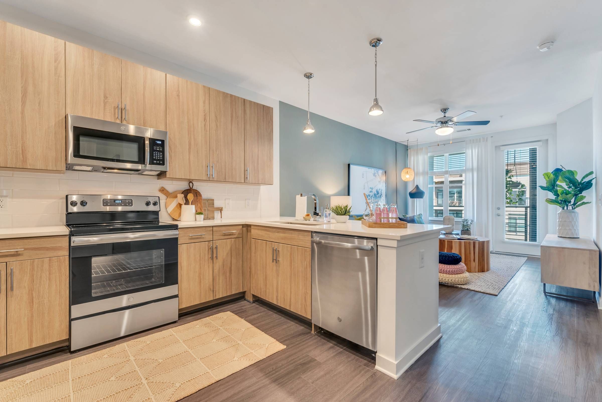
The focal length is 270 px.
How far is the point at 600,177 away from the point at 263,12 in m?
4.48

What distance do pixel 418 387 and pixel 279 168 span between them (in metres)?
3.17

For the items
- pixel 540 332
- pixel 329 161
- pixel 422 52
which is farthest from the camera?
pixel 329 161

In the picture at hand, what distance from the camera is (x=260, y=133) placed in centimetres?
357

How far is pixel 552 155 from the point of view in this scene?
17.6 feet

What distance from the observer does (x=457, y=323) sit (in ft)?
8.46

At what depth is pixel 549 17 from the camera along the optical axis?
2271 mm

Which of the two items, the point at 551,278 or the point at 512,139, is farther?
the point at 512,139

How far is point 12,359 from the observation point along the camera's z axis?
75.6 inches

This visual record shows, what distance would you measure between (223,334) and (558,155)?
5.99 meters

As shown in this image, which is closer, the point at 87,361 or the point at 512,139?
the point at 87,361

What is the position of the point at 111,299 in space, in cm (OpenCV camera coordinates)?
(-154, 81, 223)

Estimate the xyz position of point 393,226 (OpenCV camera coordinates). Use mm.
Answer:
(721, 201, 2143)

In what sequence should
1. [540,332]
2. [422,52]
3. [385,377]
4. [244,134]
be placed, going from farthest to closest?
[244,134] > [422,52] > [540,332] > [385,377]

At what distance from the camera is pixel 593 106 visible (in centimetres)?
400

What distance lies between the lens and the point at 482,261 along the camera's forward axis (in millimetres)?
4398

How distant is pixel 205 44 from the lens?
2695mm

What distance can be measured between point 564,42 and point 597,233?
2317 mm

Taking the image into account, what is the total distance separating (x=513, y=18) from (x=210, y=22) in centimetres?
255

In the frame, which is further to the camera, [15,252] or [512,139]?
[512,139]

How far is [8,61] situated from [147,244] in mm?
1658

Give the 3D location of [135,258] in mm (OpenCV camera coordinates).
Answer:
(-1437, 502, 2377)

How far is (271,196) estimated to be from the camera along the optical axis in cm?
407
